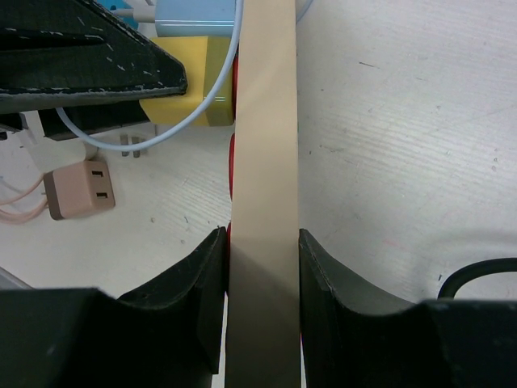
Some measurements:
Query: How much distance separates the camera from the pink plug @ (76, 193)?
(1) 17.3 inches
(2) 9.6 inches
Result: 2
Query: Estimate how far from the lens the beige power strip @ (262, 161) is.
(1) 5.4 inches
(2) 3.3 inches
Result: 1
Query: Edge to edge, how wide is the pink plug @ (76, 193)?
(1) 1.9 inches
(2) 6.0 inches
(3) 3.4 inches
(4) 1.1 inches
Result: 1
